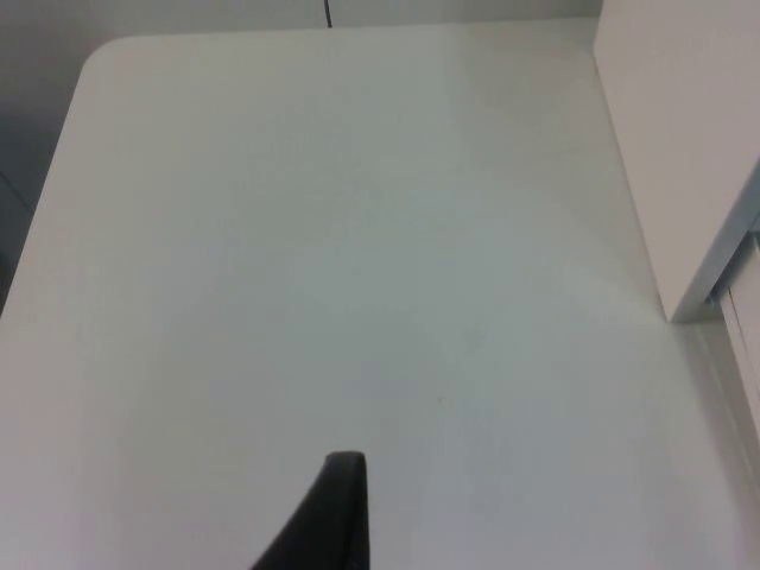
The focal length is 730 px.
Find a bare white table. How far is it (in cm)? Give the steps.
Position in the image: (358, 263)
Opposite edges: (10, 294), (654, 294)
Size in pixels = 654 - 10 = 644 px
Actual size ~ 44.2 cm
Distance from the camera = focal length * actual size / size in pixels = 730 * 44.2 / 644 = 50.1 cm
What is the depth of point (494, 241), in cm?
51.3
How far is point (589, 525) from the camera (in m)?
0.409
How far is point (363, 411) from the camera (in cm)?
45.2
